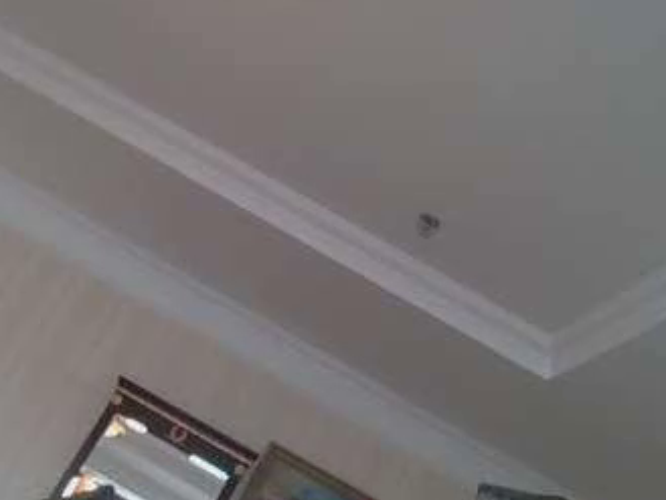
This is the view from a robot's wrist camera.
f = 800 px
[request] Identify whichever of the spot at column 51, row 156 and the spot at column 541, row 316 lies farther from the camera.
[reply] the spot at column 51, row 156
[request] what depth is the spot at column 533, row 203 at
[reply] 2.53 meters
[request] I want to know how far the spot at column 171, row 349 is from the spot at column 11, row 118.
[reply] 1.29 meters
